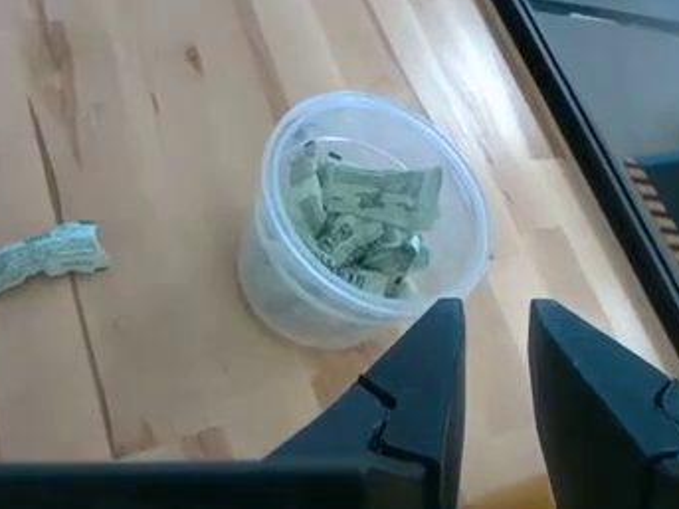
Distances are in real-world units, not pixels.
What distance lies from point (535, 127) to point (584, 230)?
9.1 centimetres

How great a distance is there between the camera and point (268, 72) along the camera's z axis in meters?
0.390

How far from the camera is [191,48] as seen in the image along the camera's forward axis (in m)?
0.374

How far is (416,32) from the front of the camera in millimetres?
468

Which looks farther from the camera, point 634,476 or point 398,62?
point 398,62

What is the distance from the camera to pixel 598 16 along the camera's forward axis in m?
2.462

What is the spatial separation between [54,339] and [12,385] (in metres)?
0.022

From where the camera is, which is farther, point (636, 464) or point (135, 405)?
point (135, 405)

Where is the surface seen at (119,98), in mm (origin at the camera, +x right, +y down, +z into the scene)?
(-108, -79, 341)

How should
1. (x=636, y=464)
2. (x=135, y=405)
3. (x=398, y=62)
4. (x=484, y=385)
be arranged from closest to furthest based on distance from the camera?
(x=636, y=464), (x=135, y=405), (x=484, y=385), (x=398, y=62)

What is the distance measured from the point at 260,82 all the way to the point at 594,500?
346mm

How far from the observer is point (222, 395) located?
0.967 ft

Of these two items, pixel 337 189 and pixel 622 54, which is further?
pixel 622 54

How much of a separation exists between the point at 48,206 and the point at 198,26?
5.67 inches

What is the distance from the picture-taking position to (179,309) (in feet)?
0.998

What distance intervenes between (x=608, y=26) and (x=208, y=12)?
8.214 ft

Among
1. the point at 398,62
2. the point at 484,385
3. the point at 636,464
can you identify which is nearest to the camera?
the point at 636,464

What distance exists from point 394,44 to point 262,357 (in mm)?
253

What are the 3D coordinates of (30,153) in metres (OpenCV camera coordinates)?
(-0.134, -0.045, 0.310)

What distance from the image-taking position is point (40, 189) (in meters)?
0.305

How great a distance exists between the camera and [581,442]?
0.249ft

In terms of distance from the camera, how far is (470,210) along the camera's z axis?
0.297 meters

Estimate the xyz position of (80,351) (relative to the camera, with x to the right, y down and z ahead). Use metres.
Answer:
(-0.102, 0.038, 0.280)
